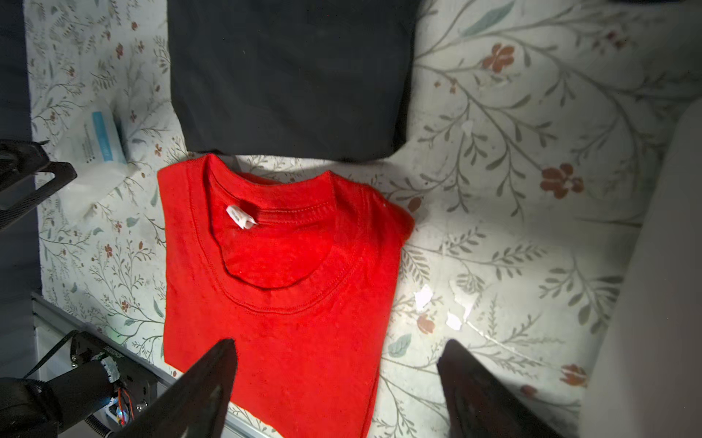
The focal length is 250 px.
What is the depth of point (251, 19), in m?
0.193
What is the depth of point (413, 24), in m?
0.149
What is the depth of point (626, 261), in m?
0.129
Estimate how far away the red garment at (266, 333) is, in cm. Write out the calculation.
True size ~ 21.5 cm
Edges: (255, 415), (288, 184)
Apparent size = sqrt((288 - 255)**2 + (415 - 184)**2) = 233 px
Depth = focal length * true size / apparent size = 250 * 21.5 / 233 = 23.1 cm
